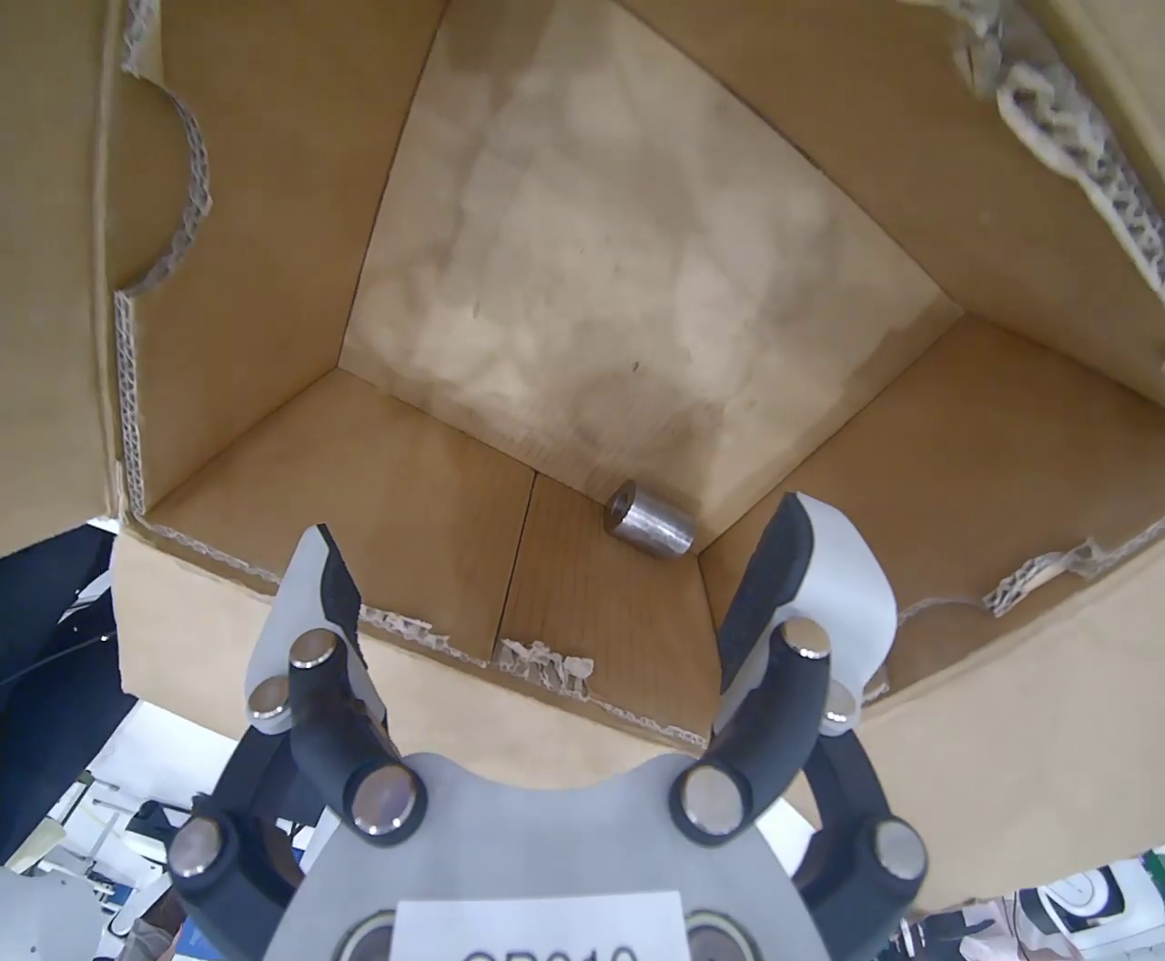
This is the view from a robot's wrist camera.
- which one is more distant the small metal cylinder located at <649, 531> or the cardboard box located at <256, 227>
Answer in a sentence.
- I think the small metal cylinder.
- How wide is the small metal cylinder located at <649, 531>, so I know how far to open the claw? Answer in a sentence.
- I'd say 36 mm.
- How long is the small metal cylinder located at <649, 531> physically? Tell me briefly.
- Somewhere around 62 mm.
